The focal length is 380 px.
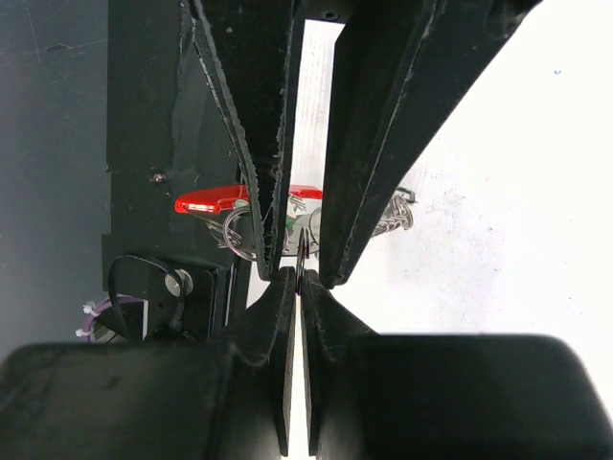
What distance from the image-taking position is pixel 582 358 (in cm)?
34.3

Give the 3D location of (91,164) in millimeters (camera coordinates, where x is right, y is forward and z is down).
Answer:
(-213, 373, -64)

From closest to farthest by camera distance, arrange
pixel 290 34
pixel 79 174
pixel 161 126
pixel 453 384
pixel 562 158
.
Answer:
pixel 453 384, pixel 290 34, pixel 562 158, pixel 161 126, pixel 79 174

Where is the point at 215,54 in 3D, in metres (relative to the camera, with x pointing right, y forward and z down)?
(-0.015, 0.063, -0.029)

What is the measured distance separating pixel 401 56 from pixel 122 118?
1.162 ft

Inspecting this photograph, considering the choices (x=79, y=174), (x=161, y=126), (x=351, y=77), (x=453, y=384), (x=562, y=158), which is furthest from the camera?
(x=79, y=174)

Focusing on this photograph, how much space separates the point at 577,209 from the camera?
312 millimetres

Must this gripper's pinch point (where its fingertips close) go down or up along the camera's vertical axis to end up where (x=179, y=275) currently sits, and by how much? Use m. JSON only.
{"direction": "down", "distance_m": 0.028}

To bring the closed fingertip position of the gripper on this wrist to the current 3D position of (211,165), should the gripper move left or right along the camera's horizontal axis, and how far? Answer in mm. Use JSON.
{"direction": "left", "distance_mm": 85}

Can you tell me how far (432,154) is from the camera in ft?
1.048

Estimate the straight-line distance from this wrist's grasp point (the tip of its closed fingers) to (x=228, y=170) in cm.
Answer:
22.7

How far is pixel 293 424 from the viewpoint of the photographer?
1.353 feet

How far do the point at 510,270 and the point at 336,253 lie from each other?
0.288 metres

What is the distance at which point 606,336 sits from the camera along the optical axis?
334mm

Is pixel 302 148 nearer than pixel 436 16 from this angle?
No

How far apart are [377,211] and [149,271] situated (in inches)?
13.44

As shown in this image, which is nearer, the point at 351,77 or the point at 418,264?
the point at 351,77

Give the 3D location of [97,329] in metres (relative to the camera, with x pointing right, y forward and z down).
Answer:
(-0.233, 0.421, 0.113)

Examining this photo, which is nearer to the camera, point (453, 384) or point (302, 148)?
point (453, 384)

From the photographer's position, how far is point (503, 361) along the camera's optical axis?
0.033 metres

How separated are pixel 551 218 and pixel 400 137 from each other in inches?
11.99

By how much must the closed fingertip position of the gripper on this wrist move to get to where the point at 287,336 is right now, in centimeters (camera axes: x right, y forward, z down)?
(-0.1, -6.2, 0.6)

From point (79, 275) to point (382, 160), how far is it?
1.396ft

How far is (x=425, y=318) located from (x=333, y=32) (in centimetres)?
26.8

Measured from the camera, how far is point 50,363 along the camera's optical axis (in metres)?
0.032

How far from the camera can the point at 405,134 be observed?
0.078m

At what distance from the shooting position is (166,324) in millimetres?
388
